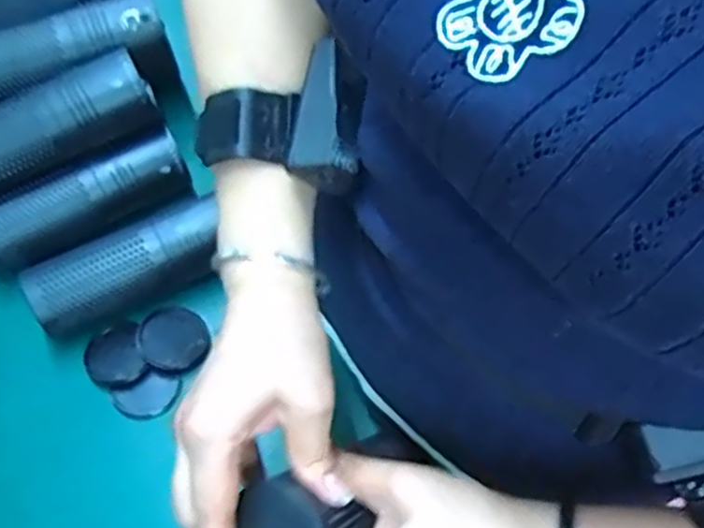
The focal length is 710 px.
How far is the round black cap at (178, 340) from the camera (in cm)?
51.7
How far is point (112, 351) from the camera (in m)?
0.507
